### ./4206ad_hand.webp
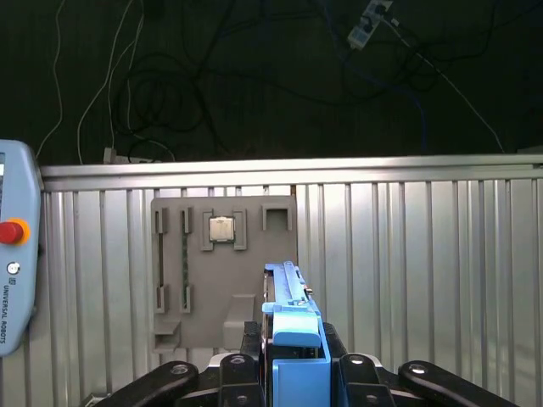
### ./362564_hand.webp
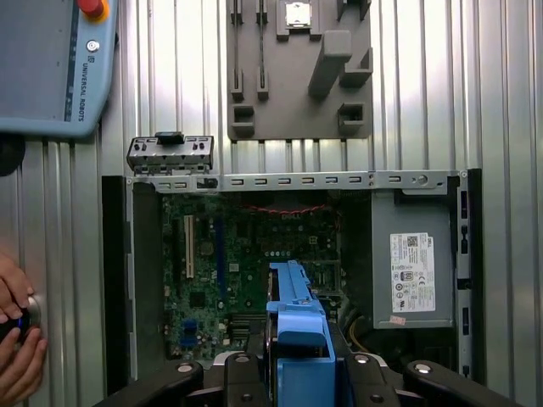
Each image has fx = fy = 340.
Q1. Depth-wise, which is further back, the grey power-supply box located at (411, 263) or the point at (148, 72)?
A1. The farther one is the point at (148, 72).

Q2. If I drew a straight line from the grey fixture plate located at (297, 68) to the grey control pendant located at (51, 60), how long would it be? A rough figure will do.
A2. Best guess: 13 inches.

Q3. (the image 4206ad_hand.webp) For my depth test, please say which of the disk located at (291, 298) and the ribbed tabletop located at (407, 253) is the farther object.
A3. The ribbed tabletop is more distant.

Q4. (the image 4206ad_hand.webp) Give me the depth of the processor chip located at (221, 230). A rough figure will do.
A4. It's about 18 inches away.

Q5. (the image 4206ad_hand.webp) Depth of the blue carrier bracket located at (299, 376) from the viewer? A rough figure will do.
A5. 5 inches.

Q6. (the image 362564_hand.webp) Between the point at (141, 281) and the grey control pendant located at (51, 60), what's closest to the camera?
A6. The point at (141, 281) sits closer.

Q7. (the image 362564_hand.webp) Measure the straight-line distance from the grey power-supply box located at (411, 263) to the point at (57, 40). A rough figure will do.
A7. My estimate is 21 inches.

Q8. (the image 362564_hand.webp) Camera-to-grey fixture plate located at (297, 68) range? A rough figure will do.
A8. It's 19 inches away.

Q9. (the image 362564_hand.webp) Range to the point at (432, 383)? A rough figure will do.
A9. About 4 inches.

